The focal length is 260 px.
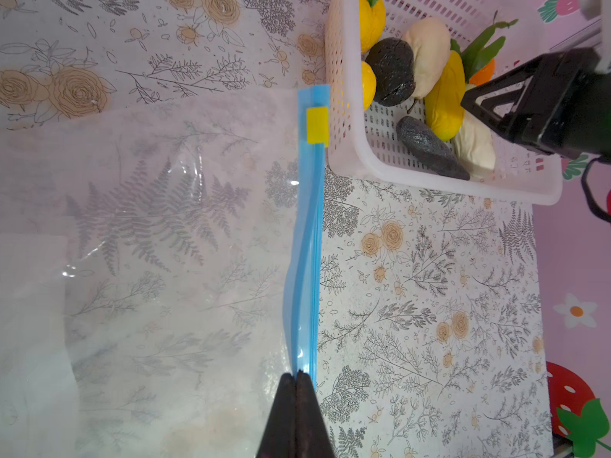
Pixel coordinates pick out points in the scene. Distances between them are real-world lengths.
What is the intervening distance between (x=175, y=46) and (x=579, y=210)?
73.2 centimetres

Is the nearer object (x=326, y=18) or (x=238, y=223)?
(x=238, y=223)

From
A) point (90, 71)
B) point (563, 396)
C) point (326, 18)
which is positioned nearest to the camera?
point (90, 71)

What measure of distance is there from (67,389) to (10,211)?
139 millimetres

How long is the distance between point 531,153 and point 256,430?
0.493 m

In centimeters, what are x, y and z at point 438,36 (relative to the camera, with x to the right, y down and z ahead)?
(16.5, -22.3, 33.6)

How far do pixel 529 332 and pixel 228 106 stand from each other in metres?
0.618

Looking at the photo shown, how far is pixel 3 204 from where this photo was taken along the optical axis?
190mm

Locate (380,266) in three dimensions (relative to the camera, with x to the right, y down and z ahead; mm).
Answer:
(99, 49, 346)

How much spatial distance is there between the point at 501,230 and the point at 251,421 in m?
0.505

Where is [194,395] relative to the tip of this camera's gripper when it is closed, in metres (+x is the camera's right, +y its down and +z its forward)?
(-0.100, 0.092, 0.140)

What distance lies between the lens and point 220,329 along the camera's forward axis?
0.248 m

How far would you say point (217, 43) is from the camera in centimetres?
28.2

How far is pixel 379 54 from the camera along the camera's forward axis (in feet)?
1.050

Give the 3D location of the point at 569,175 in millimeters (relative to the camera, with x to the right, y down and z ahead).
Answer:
(531, -100, 542)

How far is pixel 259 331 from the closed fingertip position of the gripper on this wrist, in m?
0.185

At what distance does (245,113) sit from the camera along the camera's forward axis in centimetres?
28.7

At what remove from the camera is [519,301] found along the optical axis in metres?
0.481

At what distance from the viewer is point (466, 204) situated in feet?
1.455

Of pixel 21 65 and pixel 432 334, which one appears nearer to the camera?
pixel 21 65

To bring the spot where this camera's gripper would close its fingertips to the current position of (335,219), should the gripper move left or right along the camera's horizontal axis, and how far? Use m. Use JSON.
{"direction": "right", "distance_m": 0.040}

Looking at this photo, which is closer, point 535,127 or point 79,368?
point 79,368

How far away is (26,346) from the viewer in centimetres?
18.5

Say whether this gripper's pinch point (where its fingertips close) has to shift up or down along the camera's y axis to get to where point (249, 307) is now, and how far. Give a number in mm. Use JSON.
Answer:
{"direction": "down", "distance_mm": 23}

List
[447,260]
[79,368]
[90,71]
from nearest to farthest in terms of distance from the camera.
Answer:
[79,368] < [90,71] < [447,260]

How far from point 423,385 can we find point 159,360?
1.115ft

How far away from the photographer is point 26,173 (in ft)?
0.650
